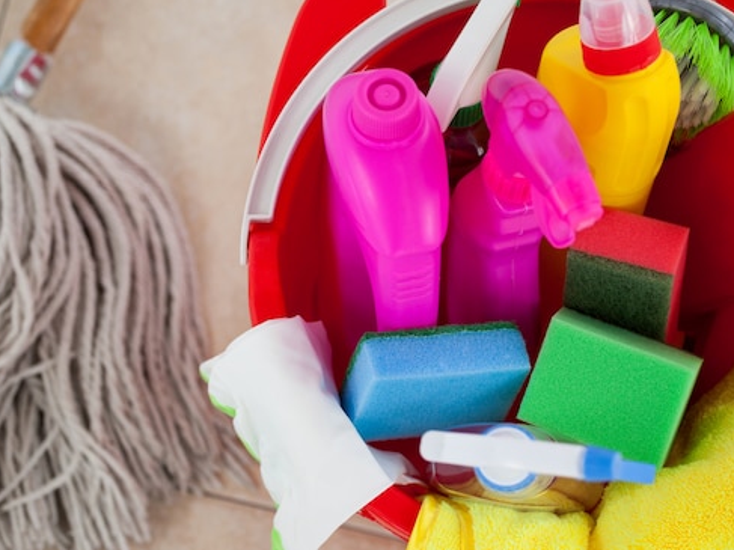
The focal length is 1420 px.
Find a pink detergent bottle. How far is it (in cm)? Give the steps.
Location: (516, 205)
Opposite edges: (489, 320), (540, 85)
Apparent size = √((540 − 489)² + (320 − 85)²) = 240 px
Real size ≈ 14.2 cm
Depth = focal length × real size / apparent size = 1420 × 14.2 / 240 = 84.0 cm
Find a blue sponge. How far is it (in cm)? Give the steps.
Location: (433, 378)
Opposite edges: (342, 398), (528, 359)
Apparent size = √((528 − 342)² + (398 − 359)²) = 190 px
Real size ≈ 11.5 cm
Depth = focal length × real size / apparent size = 1420 × 11.5 / 190 = 85.9 cm
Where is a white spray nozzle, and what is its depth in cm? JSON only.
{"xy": [477, 48], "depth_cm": 87.8}
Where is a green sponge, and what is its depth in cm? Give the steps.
Location: (609, 388)
Opposite edges: (535, 365), (683, 410)
Apparent size = √((683 − 535)² + (410 − 365)²) = 155 px
Real size ≈ 9.0 cm
Depth = focal length × real size / apparent size = 1420 × 9.0 / 155 = 82.5 cm
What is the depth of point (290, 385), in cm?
87.5
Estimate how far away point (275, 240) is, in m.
0.96
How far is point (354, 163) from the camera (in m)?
0.83
